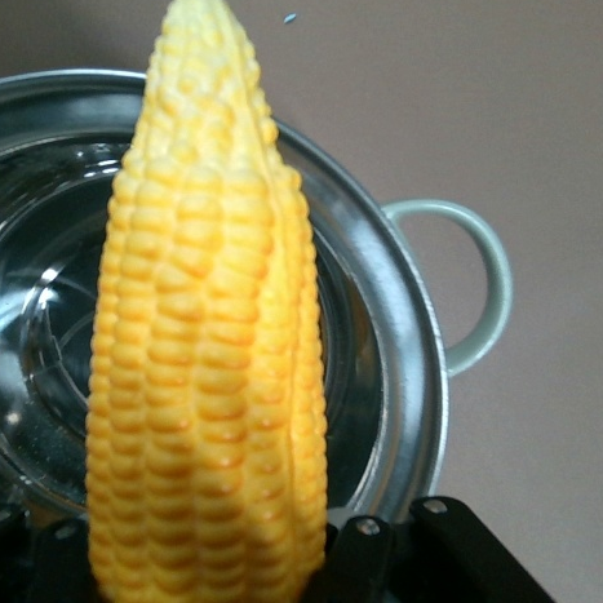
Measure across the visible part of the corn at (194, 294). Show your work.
Real span ≈ 4.5 cm
Endpoints: (98, 294), (316, 294)
Span in the image = 316 - 98 = 218 px
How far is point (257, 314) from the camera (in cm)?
9.5
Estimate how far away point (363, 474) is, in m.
0.195
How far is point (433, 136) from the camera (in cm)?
29.5
